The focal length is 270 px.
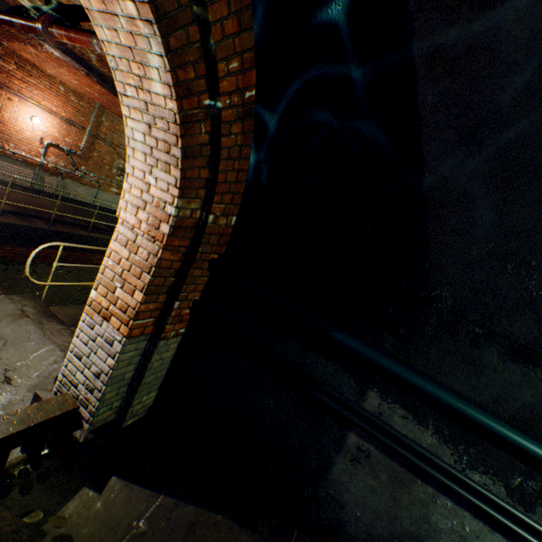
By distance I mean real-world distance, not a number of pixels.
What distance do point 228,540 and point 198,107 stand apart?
3.81 meters

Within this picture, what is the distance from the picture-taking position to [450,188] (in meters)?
1.84

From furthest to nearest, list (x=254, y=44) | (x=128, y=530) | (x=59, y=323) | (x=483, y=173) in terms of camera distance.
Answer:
(x=59, y=323)
(x=128, y=530)
(x=254, y=44)
(x=483, y=173)

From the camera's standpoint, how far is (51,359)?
11.8ft

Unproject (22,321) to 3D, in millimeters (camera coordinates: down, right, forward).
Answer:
(738, -3640, 3969)

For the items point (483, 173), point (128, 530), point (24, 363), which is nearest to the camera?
point (483, 173)

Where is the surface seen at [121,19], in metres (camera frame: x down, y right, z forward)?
(-1.57, -0.93, 1.69)

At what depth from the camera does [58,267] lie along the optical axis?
947 cm

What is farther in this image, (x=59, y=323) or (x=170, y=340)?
(x=59, y=323)

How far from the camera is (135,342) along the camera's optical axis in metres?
2.74

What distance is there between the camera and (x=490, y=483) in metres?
2.07

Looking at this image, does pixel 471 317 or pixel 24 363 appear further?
pixel 24 363

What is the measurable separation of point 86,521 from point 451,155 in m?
4.15

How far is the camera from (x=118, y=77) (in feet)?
6.85

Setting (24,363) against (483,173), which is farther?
(24,363)

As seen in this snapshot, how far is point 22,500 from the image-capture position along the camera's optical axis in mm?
2379

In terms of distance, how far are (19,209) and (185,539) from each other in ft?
34.7

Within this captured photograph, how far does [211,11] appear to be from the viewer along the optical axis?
165 centimetres

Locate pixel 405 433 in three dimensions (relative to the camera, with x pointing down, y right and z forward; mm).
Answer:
(1375, 1138, 2297)

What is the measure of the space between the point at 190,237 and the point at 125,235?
0.64m

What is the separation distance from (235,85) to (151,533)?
3.93m

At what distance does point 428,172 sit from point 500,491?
2.44m

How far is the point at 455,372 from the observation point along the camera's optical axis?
84.5 inches
